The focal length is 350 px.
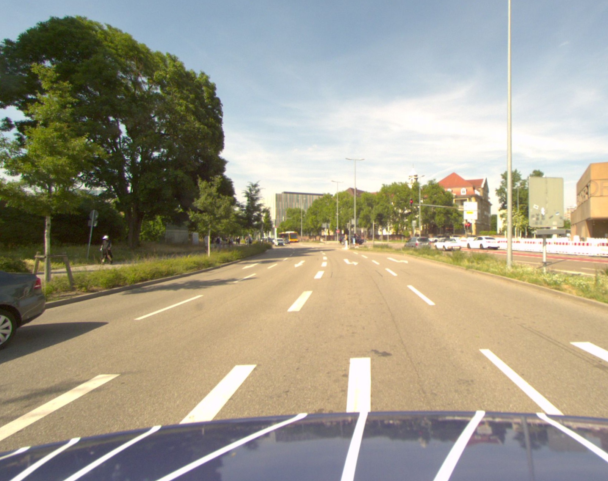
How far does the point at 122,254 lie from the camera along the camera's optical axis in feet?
90.2

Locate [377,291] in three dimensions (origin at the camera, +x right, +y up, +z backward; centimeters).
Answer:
(231, -155, -1033)

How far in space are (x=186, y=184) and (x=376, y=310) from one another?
79.8ft

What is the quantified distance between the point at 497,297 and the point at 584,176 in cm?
3275

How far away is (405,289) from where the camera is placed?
33.8 feet

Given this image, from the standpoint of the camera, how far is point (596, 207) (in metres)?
25.4

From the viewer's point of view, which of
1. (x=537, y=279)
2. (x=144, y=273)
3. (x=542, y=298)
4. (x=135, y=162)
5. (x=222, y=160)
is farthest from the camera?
(x=222, y=160)

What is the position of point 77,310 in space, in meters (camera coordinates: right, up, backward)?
(-5.53, -1.77, -9.85)

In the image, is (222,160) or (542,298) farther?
(222,160)

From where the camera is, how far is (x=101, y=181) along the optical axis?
94.6 ft

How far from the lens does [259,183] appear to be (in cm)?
3360

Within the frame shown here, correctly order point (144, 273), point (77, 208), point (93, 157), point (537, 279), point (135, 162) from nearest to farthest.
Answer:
point (537, 279), point (77, 208), point (93, 157), point (144, 273), point (135, 162)

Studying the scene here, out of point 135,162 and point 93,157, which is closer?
point 93,157

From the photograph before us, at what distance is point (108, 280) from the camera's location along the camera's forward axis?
1231 centimetres

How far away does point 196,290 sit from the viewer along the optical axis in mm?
12720

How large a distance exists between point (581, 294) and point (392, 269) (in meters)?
9.99

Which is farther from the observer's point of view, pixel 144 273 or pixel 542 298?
pixel 144 273

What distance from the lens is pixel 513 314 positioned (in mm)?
6310

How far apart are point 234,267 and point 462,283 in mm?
14500

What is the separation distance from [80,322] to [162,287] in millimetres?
5425

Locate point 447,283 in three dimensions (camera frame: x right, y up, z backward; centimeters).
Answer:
(484, -145, -1088)

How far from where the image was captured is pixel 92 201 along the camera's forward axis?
39.9 ft

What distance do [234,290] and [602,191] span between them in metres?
30.8
